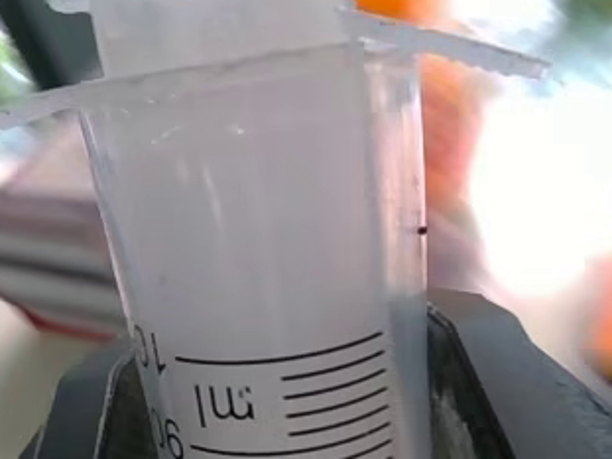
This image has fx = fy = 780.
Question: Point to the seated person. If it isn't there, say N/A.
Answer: N/A

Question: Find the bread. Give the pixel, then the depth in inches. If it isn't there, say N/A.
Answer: N/A

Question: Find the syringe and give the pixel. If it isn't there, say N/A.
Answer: (266, 324)

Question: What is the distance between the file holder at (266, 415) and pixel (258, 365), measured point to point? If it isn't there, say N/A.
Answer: N/A

